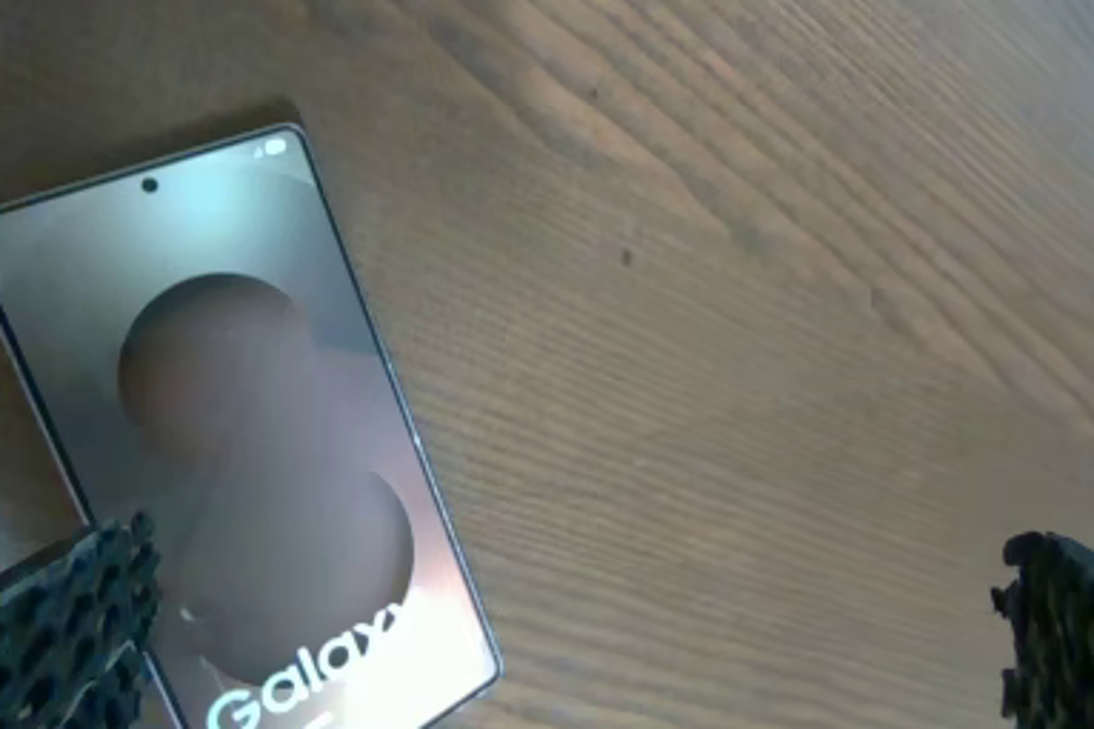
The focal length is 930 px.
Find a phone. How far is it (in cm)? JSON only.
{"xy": [161, 273], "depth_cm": 21.2}
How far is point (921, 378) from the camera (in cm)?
39.1
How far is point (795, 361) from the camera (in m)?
0.347
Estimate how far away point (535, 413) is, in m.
0.281
